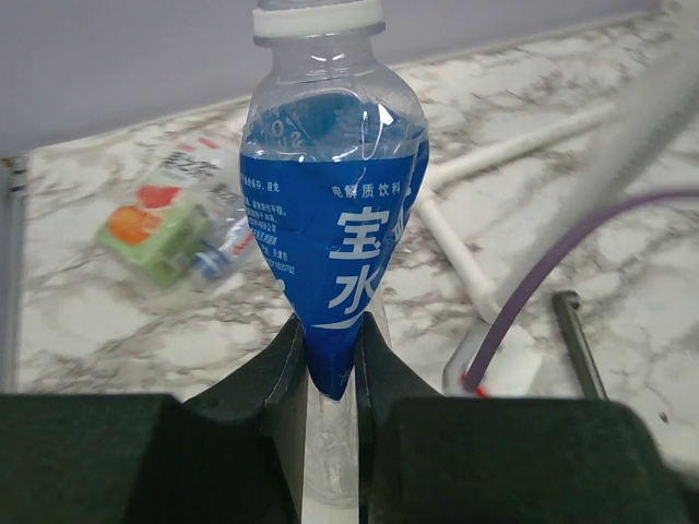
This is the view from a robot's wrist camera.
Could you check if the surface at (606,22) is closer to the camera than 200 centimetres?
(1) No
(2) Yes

(2)

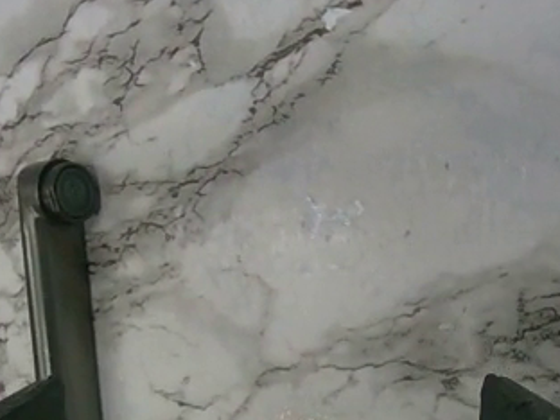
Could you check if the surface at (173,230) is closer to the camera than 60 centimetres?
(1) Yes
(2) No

(1)

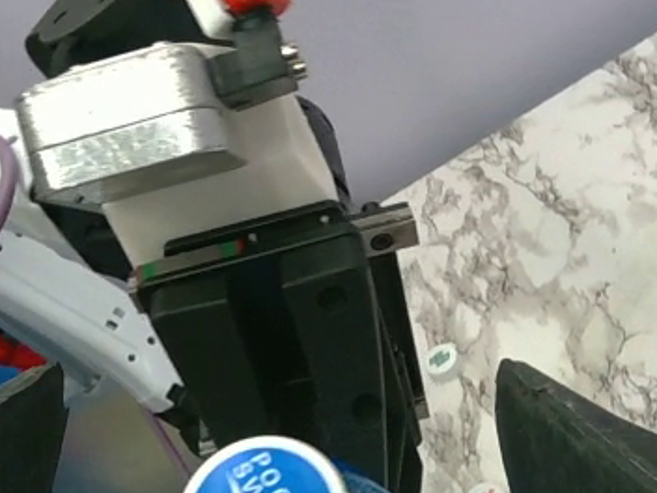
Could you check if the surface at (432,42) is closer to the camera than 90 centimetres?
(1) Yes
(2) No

(1)

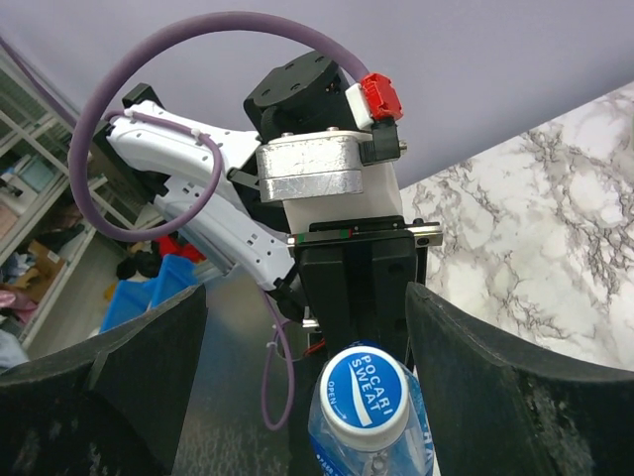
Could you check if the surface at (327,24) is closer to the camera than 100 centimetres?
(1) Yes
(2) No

(1)

